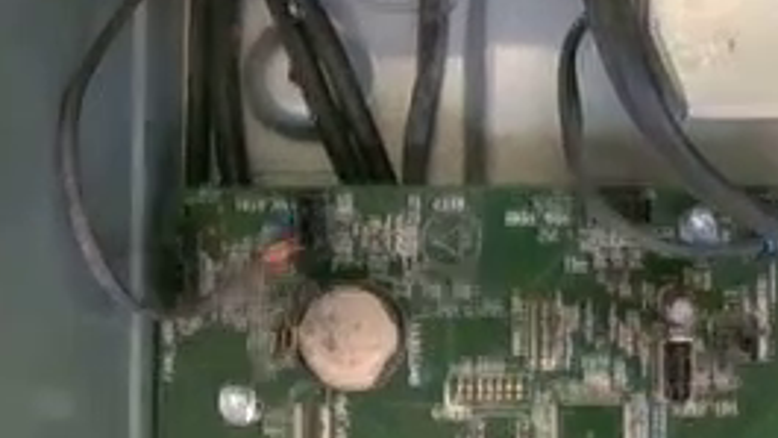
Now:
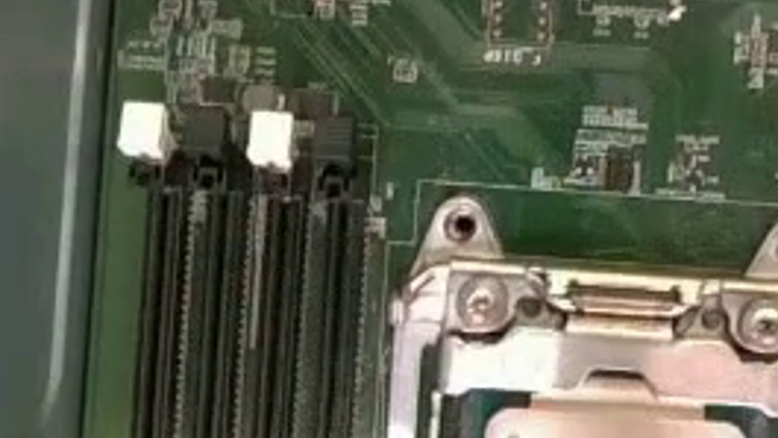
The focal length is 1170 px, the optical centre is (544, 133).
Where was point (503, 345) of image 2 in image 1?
out of view
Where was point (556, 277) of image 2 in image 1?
out of view
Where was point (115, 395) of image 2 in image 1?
out of view
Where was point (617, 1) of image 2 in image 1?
out of view
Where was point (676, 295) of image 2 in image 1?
out of view
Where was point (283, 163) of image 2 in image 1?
out of view
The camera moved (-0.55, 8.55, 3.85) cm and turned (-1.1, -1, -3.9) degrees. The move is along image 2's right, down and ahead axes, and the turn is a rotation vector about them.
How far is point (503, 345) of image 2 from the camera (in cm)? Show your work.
Match in image 1: out of view, so can't triangulate
Depth ≈ 19.0 cm
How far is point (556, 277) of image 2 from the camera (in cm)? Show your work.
Match in image 1: out of view, so can't triangulate
Depth ≈ 19.1 cm
